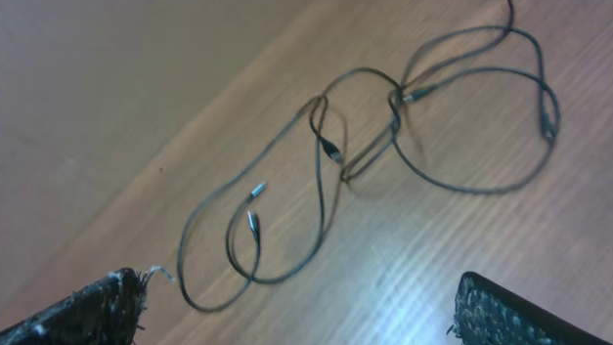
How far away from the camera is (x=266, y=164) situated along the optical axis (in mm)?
522

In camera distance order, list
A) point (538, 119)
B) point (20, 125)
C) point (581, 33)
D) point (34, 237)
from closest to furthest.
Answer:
point (538, 119)
point (581, 33)
point (20, 125)
point (34, 237)

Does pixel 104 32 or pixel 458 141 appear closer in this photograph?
pixel 458 141

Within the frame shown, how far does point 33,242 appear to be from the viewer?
2.110 ft

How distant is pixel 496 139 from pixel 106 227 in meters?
0.709

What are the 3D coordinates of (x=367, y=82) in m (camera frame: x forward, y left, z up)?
(0.508, -0.097, 0.145)

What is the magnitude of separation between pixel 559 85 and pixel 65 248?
2.996ft

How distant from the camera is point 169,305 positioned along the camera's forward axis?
46.9cm

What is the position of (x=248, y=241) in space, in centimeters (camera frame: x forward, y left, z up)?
(45.9, 8.3, -10.0)

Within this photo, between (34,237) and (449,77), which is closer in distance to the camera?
(449,77)

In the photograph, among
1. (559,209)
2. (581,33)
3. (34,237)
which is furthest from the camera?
(34,237)

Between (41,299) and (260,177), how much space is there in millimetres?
530

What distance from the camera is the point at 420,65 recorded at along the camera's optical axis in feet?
1.552

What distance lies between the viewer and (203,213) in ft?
1.743

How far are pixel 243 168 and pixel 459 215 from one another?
0.340 m

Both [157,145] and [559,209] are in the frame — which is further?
[157,145]

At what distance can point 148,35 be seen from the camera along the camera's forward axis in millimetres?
579

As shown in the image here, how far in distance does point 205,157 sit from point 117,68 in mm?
228

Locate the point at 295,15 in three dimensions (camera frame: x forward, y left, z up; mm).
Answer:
(715, 24, 358)

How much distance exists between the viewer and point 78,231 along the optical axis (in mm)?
682

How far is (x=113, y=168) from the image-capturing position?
661 millimetres

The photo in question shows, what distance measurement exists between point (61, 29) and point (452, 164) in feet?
2.067

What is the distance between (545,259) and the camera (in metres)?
0.291
